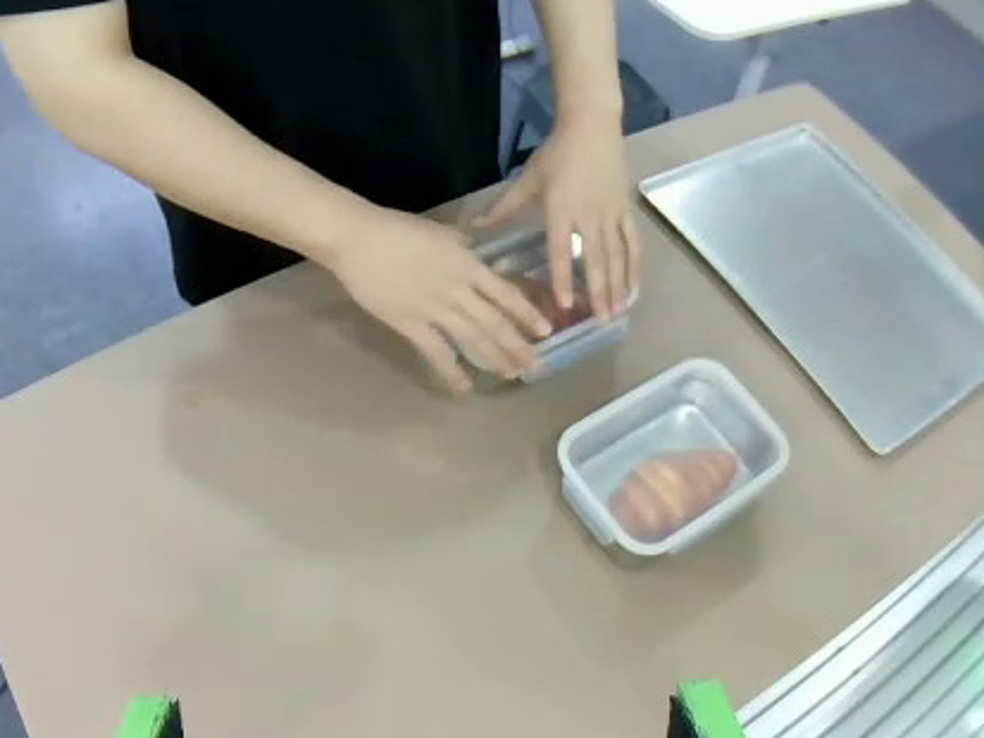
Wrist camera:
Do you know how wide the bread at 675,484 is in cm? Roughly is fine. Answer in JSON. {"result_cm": 6}
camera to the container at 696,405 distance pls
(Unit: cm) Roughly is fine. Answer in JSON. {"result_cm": 79}
